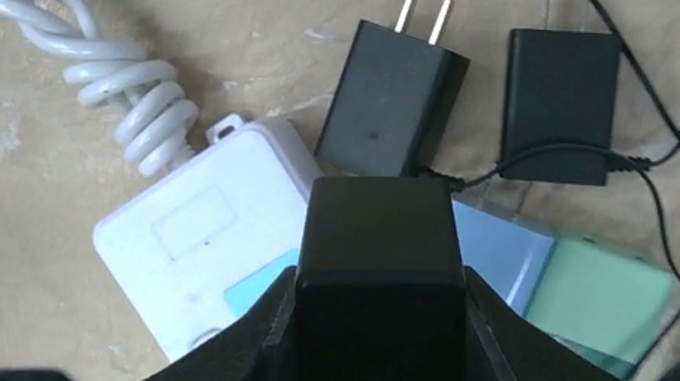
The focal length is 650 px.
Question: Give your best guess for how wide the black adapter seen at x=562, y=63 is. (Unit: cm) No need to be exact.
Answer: Approximately 3 cm.

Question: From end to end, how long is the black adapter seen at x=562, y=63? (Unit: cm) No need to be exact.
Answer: Approximately 5 cm.

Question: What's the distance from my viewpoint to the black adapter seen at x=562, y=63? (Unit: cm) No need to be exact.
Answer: Approximately 20 cm.

